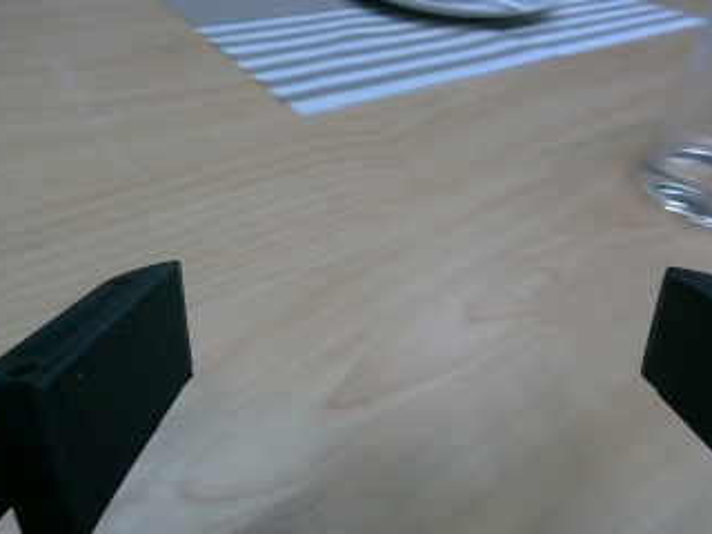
**Point (x=612, y=243) further away than point (x=604, y=446)? Format: JSON**
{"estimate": true}

**Is point (x=459, y=334) nearer the camera than point (x=575, y=483), or is it the reverse? Format: JSON**
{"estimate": "point (x=575, y=483)"}

**Estimate the real-world distance between point (x=575, y=483) and point (x=443, y=239). (in metres) Format: JSON**
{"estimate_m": 0.100}

**Which of point (x=443, y=239) and point (x=475, y=479) is at the front, depth-wise? Format: JSON**
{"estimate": "point (x=475, y=479)"}

**Check: point (x=361, y=512) nearer than 0.05 m to camera? Format: JSON**
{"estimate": false}

**Measure how far point (x=475, y=479) and point (x=612, y=243) are from each other. (in metres) Format: JSON**
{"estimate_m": 0.125}

**Calculate the distance from point (x=459, y=334) to point (x=361, y=512). (in metres) Format: JSON**
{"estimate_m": 0.065}

